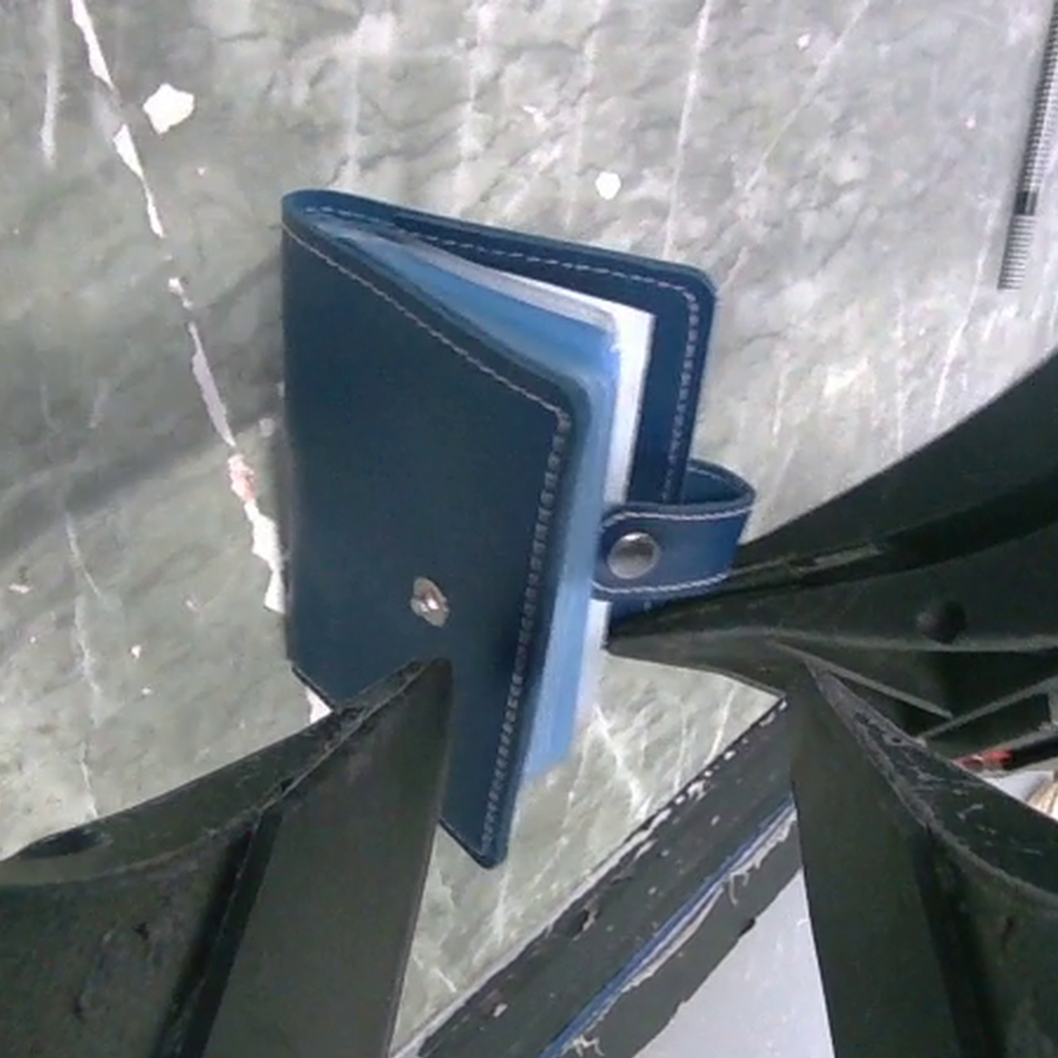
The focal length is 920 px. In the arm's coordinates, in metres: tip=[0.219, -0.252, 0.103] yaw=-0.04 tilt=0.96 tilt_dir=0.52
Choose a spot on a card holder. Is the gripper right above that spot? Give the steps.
Card holder: pixel (457, 433)
Spot straight below the gripper: (575, 648)
Error right in the picture ≈ -0.013 m
Error up in the picture ≈ 0.040 m
Picture right, in the arm's axes = (cos(yaw), sin(yaw)) = (cos(-0.04), sin(-0.04)) = (0.999, -0.040)
Picture up, in the arm's axes = (-sin(yaw), cos(yaw)) = (0.040, 0.999)
Move = error right × picture right + error up × picture up = -0.013 × (0.999, -0.040) + 0.040 × (0.040, 0.999) = (-0.011, 0.040) m
Target = tip + move = (0.219, -0.252) + (-0.011, 0.040) = (0.208, -0.212) m
Length of the move = √((-0.011)² + 0.040²) = 0.041 m
Lined up (within 0.02 m)? 0.041 ≥ 0.02, so no
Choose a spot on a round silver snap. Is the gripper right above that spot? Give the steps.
Round silver snap: pixel (635, 553)
Spot straight below the gripper: (575, 648)
Error right in the picture ≈ 0.017 m
Error up in the picture ≈ 0.013 m
Picture right, in the arm's axes = (cos(yaw), sin(yaw)) = (cos(-0.04), sin(-0.04)) = (0.999, -0.040)
Picture up, in the arm's axes = (-sin(yaw), cos(yaw)) = (0.040, 0.999)
Move = error right × picture right + error up × picture up = 0.017 × (0.999, -0.040) + 0.013 × (0.040, 0.999) = (0.018, 0.012) m
Target = tip + move = (0.219, -0.252) + (0.018, 0.012) = (0.237, -0.240) m
Length of the move = √(0.018² + 0.012²) = 0.022 m
Lined up (within 0.02 m)? 0.022 ≥ 0.02, so no
